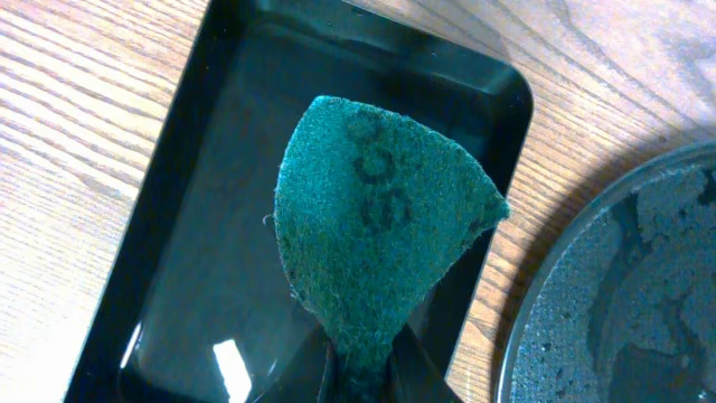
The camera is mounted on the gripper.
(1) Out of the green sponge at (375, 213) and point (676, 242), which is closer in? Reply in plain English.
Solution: I'd say the green sponge at (375, 213).
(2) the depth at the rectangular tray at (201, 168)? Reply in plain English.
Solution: It's about 8.9 in away.
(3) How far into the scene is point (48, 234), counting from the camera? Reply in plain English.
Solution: The depth is 8.7 in.
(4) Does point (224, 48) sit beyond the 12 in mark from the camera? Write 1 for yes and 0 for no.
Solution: 0
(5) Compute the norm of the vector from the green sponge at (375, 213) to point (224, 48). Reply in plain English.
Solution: They're about 7.4 in apart.
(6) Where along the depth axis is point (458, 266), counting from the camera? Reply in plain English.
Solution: Approximately 8.8 in.
